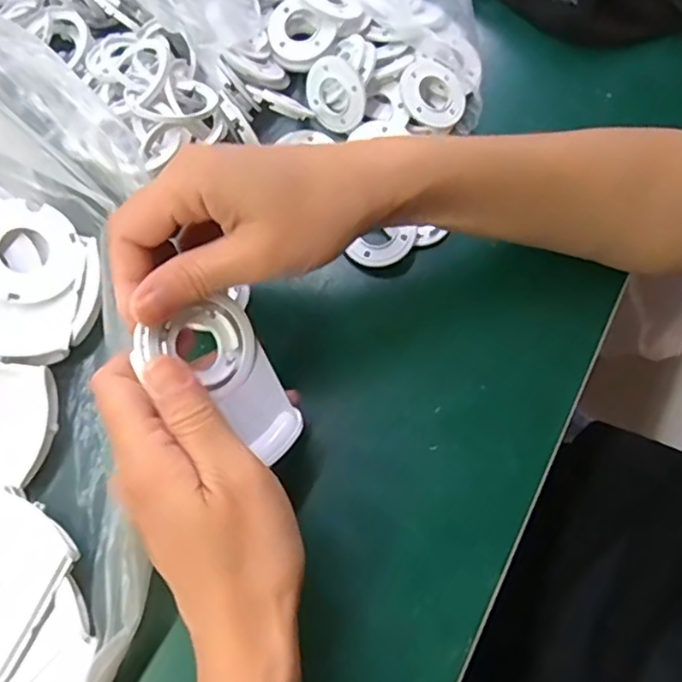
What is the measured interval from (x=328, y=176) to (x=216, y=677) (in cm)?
19.3

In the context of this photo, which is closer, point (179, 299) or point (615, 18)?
point (179, 299)

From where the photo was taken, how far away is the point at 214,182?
0.241 metres

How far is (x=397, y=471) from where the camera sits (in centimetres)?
32.2

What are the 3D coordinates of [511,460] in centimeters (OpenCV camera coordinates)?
(8.6, 6.0, 31.5)

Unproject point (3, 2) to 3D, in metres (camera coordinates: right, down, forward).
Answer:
(-0.229, -0.230, 0.411)

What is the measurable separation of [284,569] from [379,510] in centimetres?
9.7

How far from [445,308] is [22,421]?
248 mm

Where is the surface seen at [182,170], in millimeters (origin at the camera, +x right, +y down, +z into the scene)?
(-62, -66, 239)

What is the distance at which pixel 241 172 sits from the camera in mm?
244

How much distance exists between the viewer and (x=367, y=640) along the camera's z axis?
299 millimetres

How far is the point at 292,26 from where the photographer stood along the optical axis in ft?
1.339

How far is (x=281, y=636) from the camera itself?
0.749 feet

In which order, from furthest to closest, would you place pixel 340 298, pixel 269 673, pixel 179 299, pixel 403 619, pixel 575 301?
pixel 340 298
pixel 575 301
pixel 403 619
pixel 179 299
pixel 269 673

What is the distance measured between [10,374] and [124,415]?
0.353 ft

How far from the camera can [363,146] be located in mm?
266

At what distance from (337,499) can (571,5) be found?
0.364m

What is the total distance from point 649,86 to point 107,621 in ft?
1.542

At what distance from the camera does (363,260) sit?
0.357 m

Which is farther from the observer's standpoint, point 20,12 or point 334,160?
point 20,12

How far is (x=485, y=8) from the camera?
43.7 cm

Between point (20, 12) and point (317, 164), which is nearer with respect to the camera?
point (317, 164)

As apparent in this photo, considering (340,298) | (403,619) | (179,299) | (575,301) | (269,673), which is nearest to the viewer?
(269,673)
